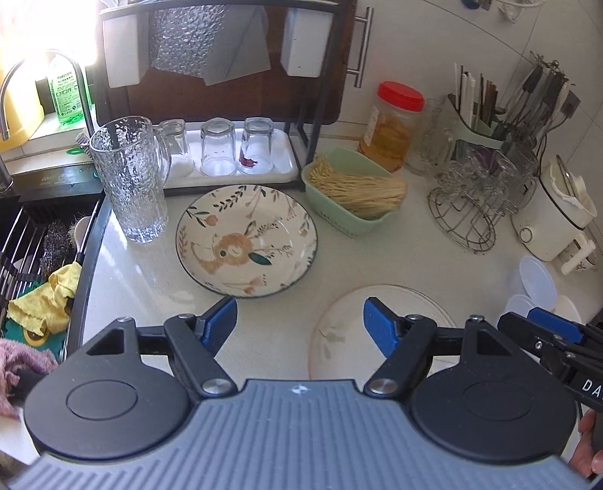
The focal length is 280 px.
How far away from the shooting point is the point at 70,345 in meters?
0.235

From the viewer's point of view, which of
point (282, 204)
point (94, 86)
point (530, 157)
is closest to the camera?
point (94, 86)

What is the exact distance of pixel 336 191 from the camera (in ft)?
1.307

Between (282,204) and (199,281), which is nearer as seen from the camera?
(199,281)

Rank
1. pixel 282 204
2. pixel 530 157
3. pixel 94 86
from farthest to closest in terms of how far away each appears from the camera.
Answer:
pixel 530 157 > pixel 282 204 > pixel 94 86

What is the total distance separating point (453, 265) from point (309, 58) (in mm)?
378

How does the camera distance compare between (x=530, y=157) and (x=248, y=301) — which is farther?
(x=530, y=157)

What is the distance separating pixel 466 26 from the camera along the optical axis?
1.231ft

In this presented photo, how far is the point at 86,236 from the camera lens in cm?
34.4

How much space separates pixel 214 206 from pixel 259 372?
234mm

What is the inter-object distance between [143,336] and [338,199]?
0.343 m

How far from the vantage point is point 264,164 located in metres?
0.448

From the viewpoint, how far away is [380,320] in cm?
11.7

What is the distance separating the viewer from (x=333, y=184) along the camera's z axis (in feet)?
1.322

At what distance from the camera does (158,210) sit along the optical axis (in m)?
0.335

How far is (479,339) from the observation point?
0.080 meters

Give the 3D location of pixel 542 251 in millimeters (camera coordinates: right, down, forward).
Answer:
(541, 35, 457)

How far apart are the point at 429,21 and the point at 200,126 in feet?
1.523

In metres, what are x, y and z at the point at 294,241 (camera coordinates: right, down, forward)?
(-0.008, 0.007, 0.382)

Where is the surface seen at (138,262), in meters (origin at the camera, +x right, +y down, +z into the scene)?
(-0.213, 0.034, 0.327)

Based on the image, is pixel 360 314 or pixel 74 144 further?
pixel 74 144

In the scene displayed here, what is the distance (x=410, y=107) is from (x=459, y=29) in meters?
0.232

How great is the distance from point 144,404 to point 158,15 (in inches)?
13.46
